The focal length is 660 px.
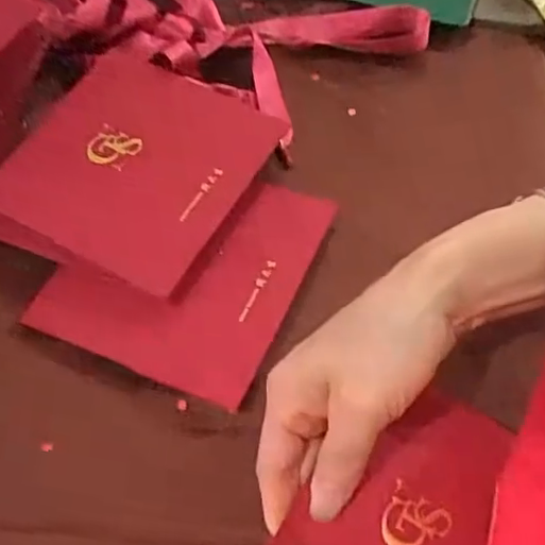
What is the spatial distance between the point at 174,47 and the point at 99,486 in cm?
27.5

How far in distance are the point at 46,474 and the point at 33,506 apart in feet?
0.052

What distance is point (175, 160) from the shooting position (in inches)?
16.31

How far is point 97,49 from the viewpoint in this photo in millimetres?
456

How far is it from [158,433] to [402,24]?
323 millimetres

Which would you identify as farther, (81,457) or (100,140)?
(100,140)

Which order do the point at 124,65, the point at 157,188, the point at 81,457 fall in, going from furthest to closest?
the point at 124,65
the point at 157,188
the point at 81,457

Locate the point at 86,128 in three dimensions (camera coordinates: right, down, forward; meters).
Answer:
(-0.118, -0.092, 0.429)

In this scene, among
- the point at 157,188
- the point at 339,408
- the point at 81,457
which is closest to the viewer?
the point at 339,408

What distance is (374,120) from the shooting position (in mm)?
451

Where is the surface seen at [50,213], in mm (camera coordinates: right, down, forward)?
(-130, -35, 400)

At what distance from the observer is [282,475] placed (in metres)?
0.281

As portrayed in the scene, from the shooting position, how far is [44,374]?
14.64 inches

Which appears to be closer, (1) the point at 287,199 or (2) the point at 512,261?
(2) the point at 512,261

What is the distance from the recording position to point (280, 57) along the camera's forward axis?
463 mm

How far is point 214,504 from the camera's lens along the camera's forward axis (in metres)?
0.335

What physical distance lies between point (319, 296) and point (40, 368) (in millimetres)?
159

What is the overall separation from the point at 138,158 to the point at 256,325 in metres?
0.131

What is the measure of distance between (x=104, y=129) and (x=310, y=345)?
225 mm

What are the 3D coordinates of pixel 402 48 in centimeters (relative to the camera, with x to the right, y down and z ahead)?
(9.2, -15.9, 46.6)

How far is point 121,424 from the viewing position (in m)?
0.357

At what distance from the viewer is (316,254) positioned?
38.7cm

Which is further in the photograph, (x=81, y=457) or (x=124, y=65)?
(x=124, y=65)
